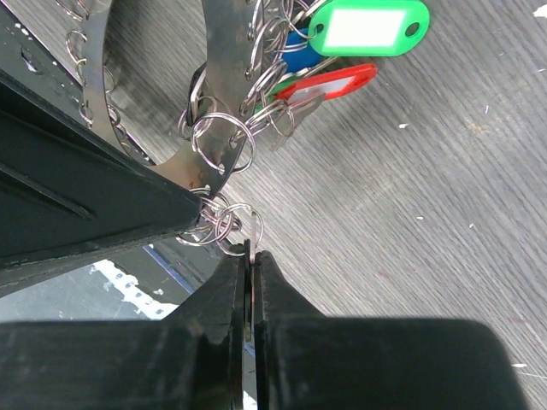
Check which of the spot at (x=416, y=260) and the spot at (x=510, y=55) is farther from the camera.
The spot at (x=416, y=260).
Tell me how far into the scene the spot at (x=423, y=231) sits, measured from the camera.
0.193 m.
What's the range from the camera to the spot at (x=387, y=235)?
0.201 m.
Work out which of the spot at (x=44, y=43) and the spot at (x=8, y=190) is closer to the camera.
The spot at (x=8, y=190).
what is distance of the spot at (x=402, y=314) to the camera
0.225 m.
